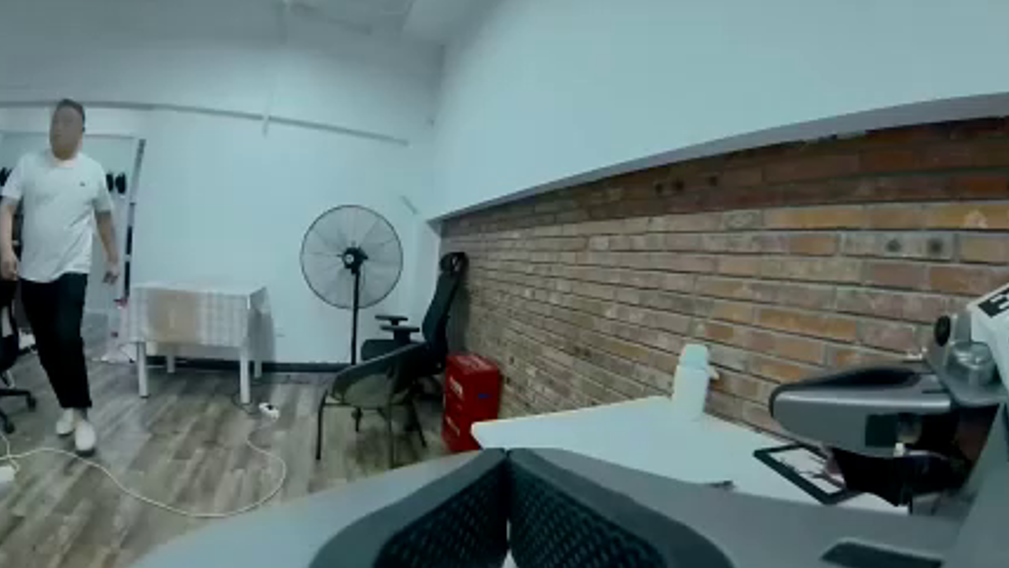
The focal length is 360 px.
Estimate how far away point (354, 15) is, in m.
2.62
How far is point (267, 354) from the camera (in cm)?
253.3
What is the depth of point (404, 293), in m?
2.98
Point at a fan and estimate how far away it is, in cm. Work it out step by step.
Pixel: (352, 253)
Endpoints: (301, 254), (382, 297)
Apparent size = sqrt((382 - 301)^2 + (297 - 254)^2) = 92 px
Real size: about 70.2 cm
Distance from the camera = focal length * real size / apparent size = 360 * 70.2 / 92 = 274.7 cm
